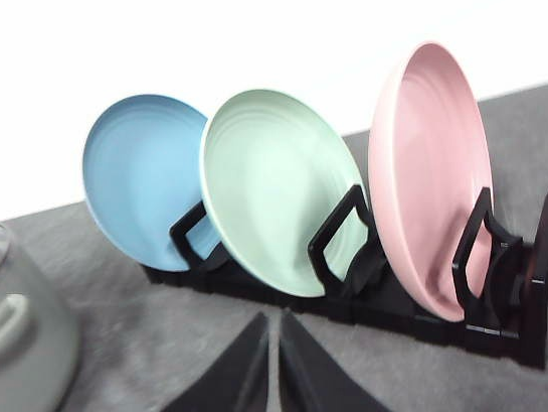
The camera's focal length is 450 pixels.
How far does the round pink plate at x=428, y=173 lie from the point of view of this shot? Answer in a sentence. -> The camera sees the round pink plate at x=428, y=173 at a depth of 380 millimetres.
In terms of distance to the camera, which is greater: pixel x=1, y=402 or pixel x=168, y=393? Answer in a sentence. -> Between pixel x=168, y=393 and pixel x=1, y=402, the one that lies farther from the camera is pixel x=168, y=393.
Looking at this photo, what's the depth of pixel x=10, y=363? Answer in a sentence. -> The z-distance from the camera to pixel x=10, y=363 is 328 millimetres.
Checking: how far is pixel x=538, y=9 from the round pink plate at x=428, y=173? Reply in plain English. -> Straight-line distance, pixel x=538, y=9 to the round pink plate at x=428, y=173: 405 millimetres.
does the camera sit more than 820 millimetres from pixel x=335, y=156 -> no
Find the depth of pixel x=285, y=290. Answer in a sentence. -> Looking through the camera, pixel x=285, y=290 is about 370 millimetres away.
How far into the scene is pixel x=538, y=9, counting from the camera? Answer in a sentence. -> The camera is separated from pixel x=538, y=9 by 619 millimetres.
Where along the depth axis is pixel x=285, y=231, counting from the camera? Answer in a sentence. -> Pixel x=285, y=231 sits 425 millimetres from the camera.
